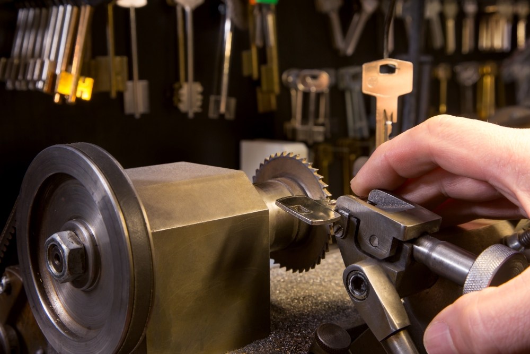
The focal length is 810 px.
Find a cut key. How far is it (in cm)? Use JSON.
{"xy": [386, 91], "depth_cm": 42.8}
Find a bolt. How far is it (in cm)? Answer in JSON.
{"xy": [65, 256], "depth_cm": 34.7}
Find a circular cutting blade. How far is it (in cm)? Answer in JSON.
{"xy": [306, 234], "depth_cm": 41.9}
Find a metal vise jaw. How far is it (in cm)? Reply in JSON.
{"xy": [385, 236], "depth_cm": 34.3}
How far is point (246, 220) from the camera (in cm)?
37.3
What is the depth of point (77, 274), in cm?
35.1
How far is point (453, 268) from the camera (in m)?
0.329
